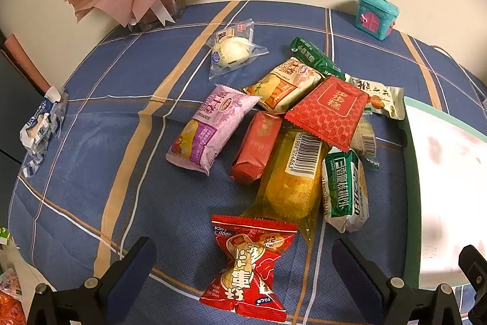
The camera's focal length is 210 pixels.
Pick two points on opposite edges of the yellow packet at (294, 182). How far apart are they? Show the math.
Physical span ≈ 5.0 cm
Edge pixels: (265, 170), (321, 193)
Apparent span = √((321 - 265)² + (193 - 170)²) = 61 px
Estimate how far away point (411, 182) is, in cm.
16.9
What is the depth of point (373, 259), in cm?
16.1
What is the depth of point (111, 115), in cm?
26.8
